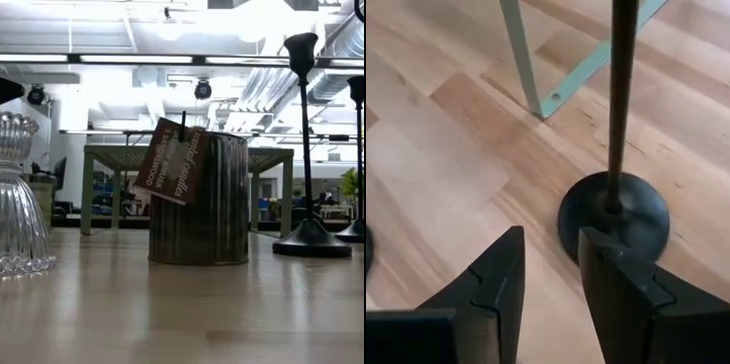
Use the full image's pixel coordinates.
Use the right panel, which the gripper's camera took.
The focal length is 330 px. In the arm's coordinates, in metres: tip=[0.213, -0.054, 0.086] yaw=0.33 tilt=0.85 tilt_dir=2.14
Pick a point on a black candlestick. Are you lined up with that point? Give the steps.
Black candlestick: at (614, 206)
Spot straight below the gripper: (587, 286)
Offset right in the image ≈ 0.021 m
Offset up in the image ≈ 0.038 m
Image right, in the arm's axes = (cos(yaw), sin(yaw)) = (cos(0.33), sin(0.33)) = (0.946, 0.324)
Image up, in the arm's axes = (-sin(yaw), cos(yaw)) = (-0.324, 0.946)
Move = offset right * image right + offset up * image up = 0.021 * (0.946, 0.324) + 0.038 * (-0.324, 0.946) = (0.008, 0.043) m
Goal = tip + move = (0.213, -0.054) + (0.008, 0.043) = (0.221, -0.011) m
Distance to move = sqrt(0.008^2 + 0.043^2) = 0.044 m
Lined up (within 0.02 m)? 0.044 >= 0.02, so no
